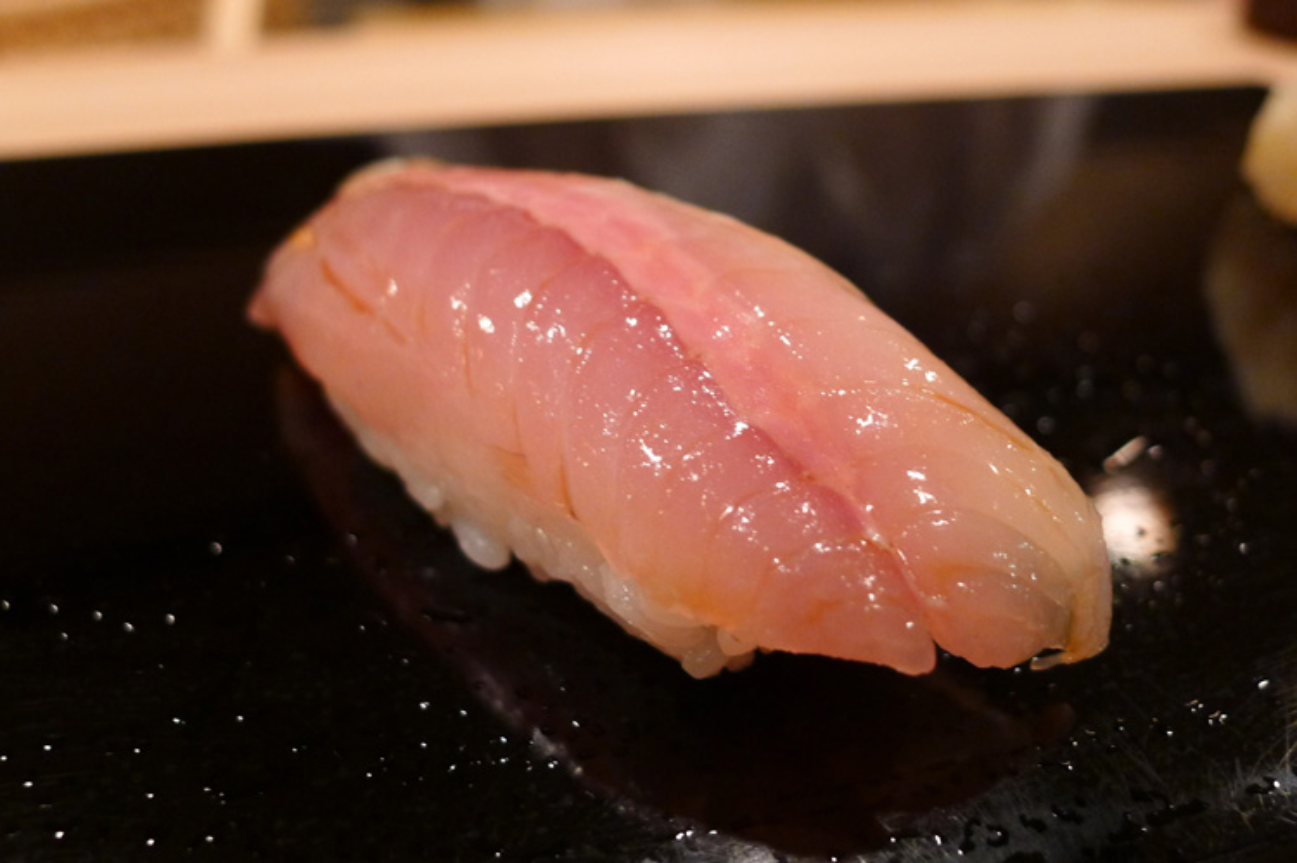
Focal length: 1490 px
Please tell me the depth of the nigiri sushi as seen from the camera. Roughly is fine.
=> about 0.11 metres
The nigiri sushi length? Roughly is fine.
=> about 0.07 metres
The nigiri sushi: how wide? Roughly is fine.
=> about 0.03 metres
